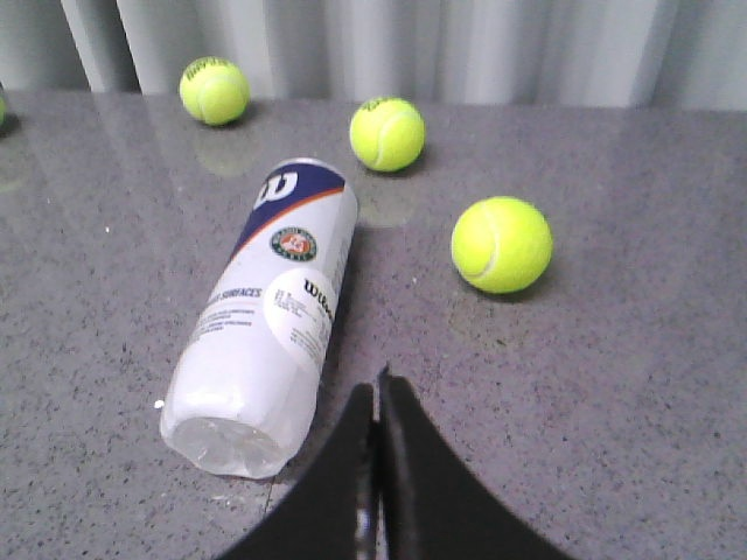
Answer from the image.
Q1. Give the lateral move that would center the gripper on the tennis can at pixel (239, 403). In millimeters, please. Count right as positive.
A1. -63

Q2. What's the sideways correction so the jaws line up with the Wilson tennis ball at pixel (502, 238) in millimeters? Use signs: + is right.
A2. +80

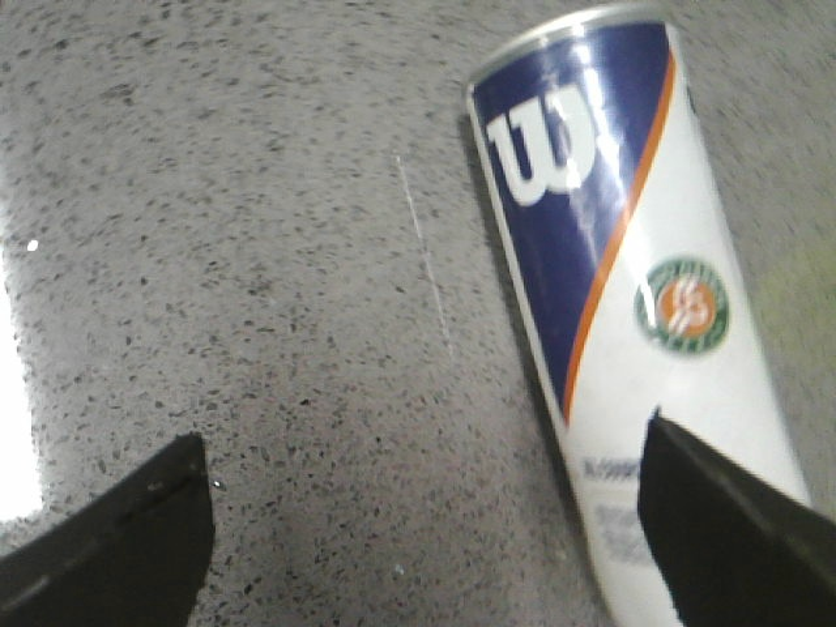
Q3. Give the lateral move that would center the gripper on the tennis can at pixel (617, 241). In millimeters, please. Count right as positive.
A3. +56

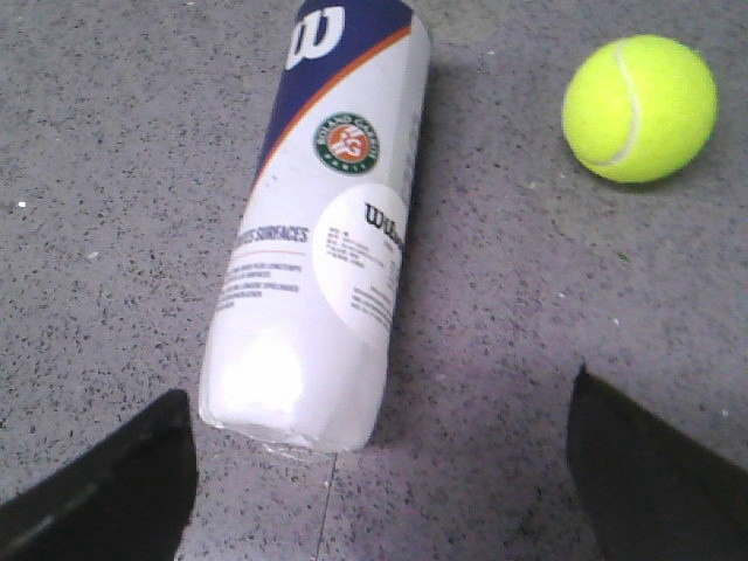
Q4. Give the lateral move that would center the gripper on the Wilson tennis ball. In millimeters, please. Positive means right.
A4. +113

